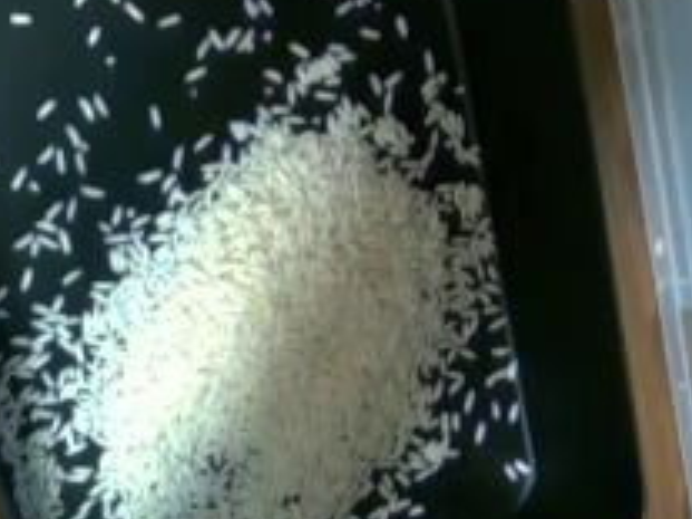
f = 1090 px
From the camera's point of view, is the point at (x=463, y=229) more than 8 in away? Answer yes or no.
Yes.
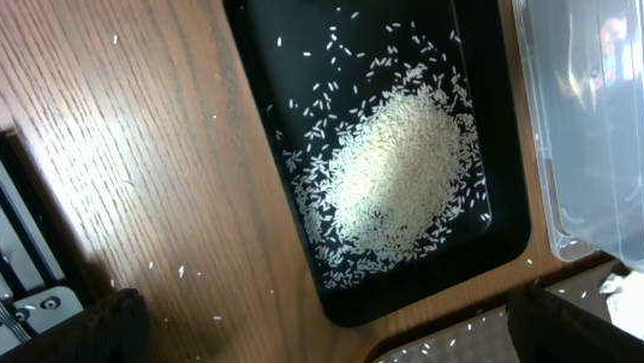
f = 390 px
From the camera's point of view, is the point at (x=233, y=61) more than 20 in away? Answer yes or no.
No.
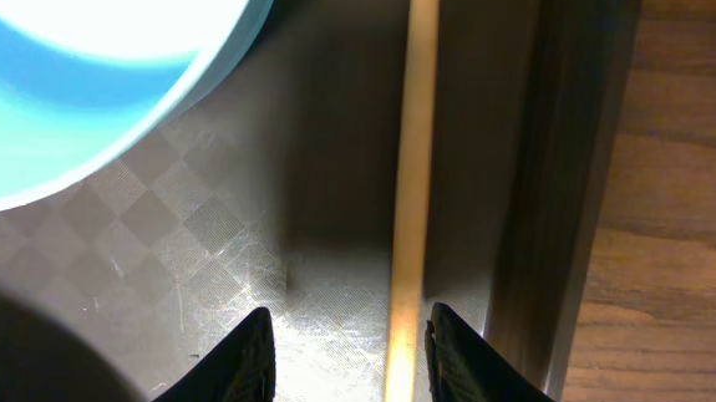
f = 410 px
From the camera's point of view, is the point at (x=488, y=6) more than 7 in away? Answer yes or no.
No.
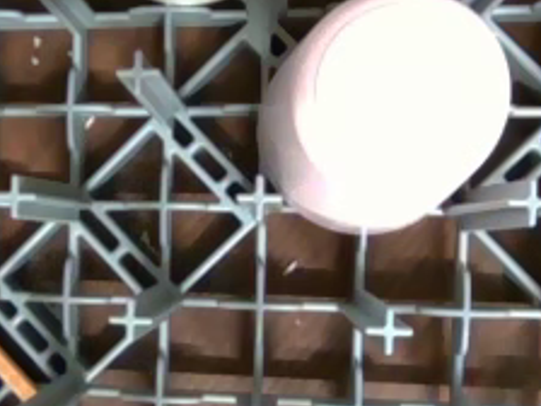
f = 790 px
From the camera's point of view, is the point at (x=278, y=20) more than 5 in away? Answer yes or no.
Yes.
